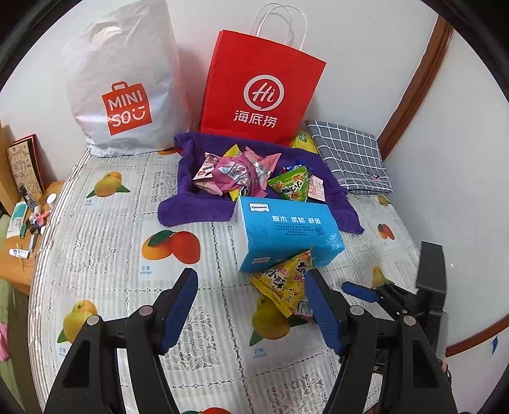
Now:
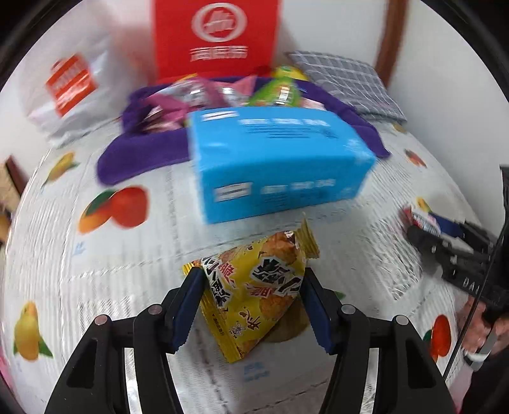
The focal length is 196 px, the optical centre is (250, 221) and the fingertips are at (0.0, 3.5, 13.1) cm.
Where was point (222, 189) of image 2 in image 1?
[256, 259]
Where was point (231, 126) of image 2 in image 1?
[265, 220]
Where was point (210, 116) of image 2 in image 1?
[253, 206]
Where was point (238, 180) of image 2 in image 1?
[266, 255]
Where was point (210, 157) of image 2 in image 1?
[252, 239]
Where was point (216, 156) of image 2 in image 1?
[256, 240]
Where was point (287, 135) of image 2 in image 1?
[295, 232]
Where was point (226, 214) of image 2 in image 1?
[253, 269]
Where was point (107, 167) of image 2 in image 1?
[169, 213]
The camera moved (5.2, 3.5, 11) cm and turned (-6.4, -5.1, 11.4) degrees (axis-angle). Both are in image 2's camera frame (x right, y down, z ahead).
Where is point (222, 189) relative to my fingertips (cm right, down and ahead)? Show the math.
In image 1: (256, 259)
Lens distortion: small
Without the rotation = (256, 259) rotated by (6.4, 5.1, -11.4) degrees = (278, 233)
Shift in x = 278 - 222 = 56 px
Pixels from centre = 278 - 250 = 28 px
Depth = (focal length × move right - pixels from centre × move ahead) / shift = (196 × 5.2 - 28 × 11) / 56 = (1019.2 - 308) / 56 = 711.2 / 56 = 12.7 cm
Right of the camera = (x - centre x) × depth / focal length = (222 - 250) × 12.7 / 196 = -1.8 cm
Down from the camera = (y - centre y) × depth / focal length = (189 - 221) × 12.7 / 196 = -2.1 cm
Offset = (right, down, depth) - fingertips = (-1.8, -2.1, 12.7) - (0.0, 3.5, 13.1) = (-1.8, -5.6, -0.4) cm
Would closing now pinch that exact spot? no
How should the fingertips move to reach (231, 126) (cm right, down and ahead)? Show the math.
In image 1: (265, 220)
Lens distortion: too large to triangulate
Depth by eye ≈ 12.8 cm
Right of the camera ≈ -1.4 cm
Down from the camera ≈ -6.7 cm
Offset = (right, down, depth) - fingertips = (-1.4, -6.7, 12.8) - (0.0, 3.5, 13.1) = (-1.4, -10.2, -0.3) cm
Would closing now pinch that exact spot? no
